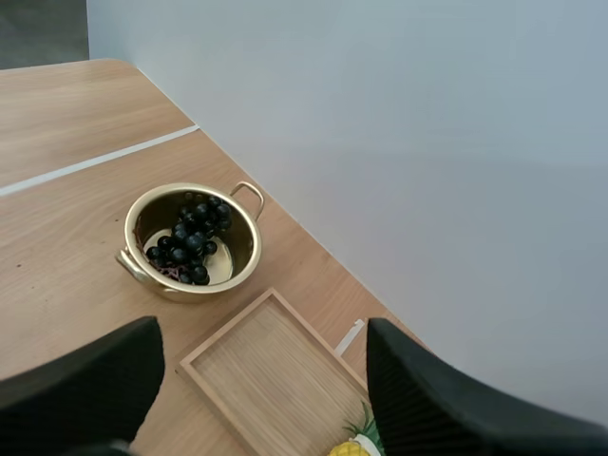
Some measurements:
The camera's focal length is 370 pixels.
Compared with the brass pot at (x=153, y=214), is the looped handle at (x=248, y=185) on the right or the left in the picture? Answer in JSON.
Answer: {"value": "right"}
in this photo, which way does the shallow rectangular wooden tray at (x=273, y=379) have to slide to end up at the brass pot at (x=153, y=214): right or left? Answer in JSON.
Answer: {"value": "left"}
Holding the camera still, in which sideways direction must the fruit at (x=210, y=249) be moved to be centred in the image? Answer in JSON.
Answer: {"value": "right"}
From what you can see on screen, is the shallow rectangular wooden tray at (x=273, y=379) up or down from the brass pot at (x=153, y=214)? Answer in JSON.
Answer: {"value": "down"}
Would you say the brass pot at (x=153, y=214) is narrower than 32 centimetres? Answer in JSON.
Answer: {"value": true}
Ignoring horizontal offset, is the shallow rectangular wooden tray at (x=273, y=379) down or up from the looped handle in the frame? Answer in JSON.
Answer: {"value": "down"}
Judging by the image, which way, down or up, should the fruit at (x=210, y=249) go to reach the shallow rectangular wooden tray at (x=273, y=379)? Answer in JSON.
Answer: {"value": "down"}
